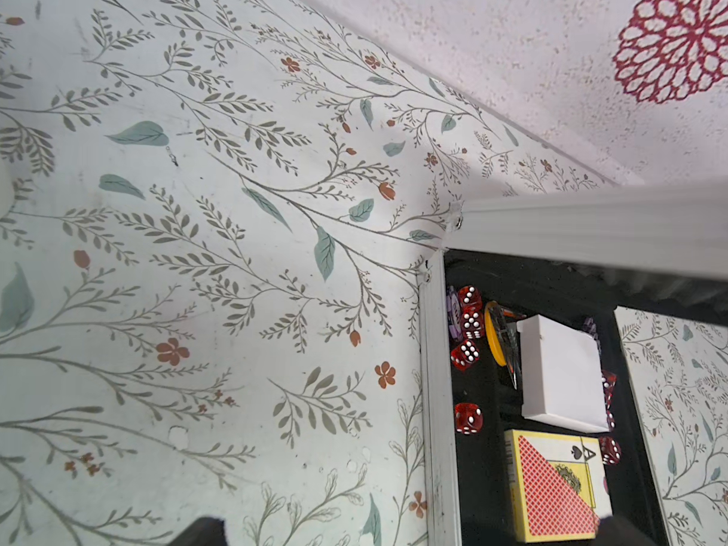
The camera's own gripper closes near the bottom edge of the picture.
Lateral offset direction of the red-and-yellow playing-card box at column 551, row 488 relative to the TCP: left or right?
(A) left
(B) right
B
Current distance from fingertips to the open silver ribbed-aluminium case at column 438, row 419?
(A) 4.8 centimeters
(B) 32.0 centimeters
(C) 9.0 centimeters
(D) 17.0 centimeters
D
what is distance of the red-and-yellow playing-card box at column 551, row 488 to the camera
(A) 38.7 centimeters
(B) 27.6 centimeters
B
